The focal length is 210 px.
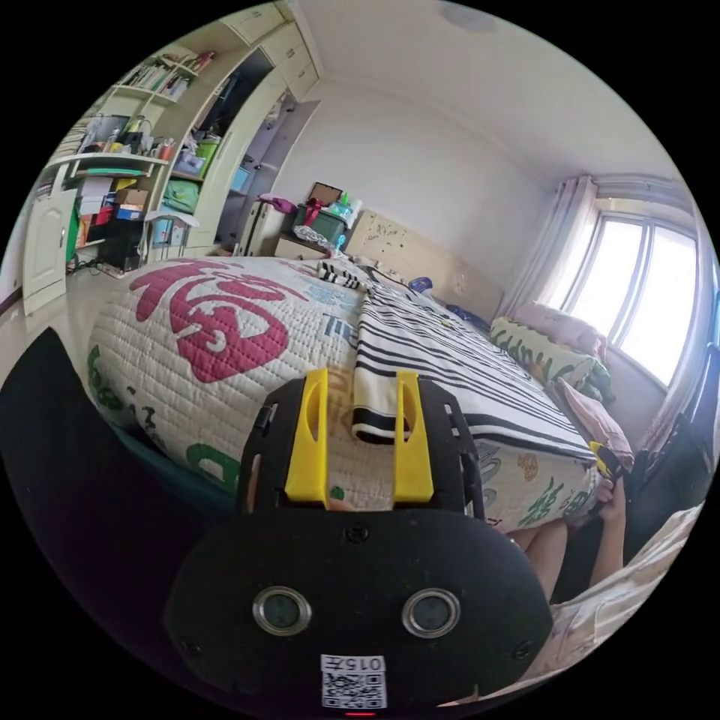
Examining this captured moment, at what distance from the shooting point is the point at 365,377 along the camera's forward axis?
255 millimetres
